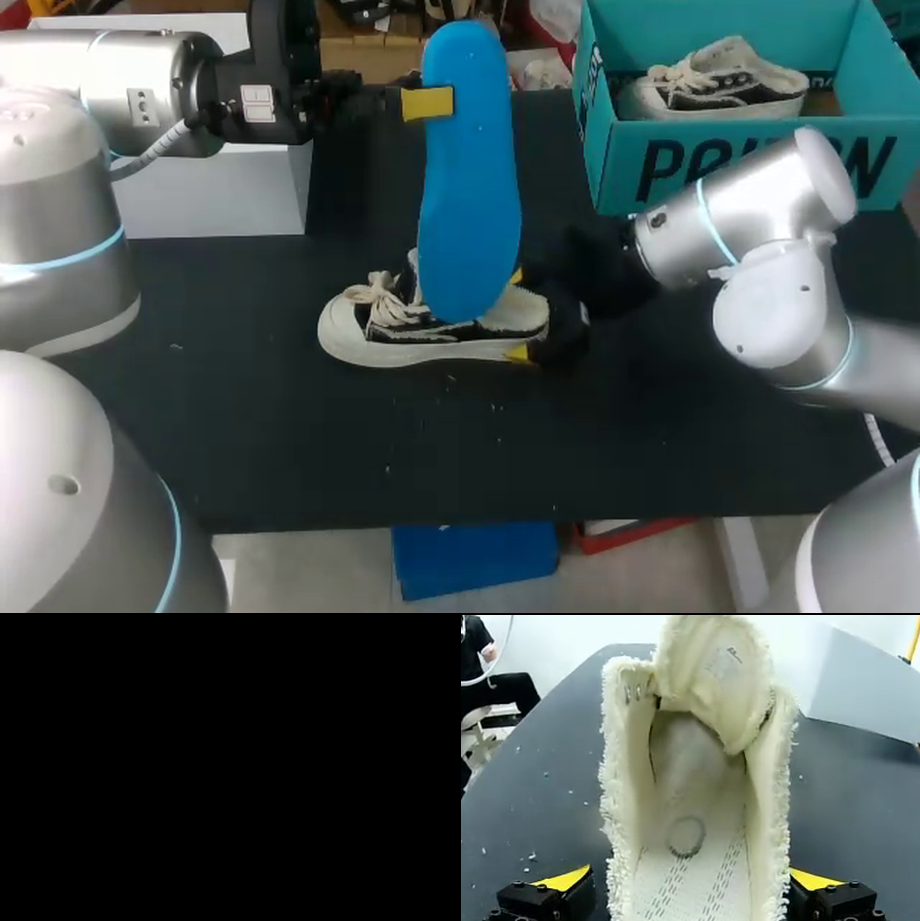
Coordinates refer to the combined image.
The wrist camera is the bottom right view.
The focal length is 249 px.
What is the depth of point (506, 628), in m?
1.05
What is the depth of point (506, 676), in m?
0.98
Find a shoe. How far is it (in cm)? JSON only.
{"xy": [693, 800], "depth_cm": 17.0}
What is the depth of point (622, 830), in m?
0.09
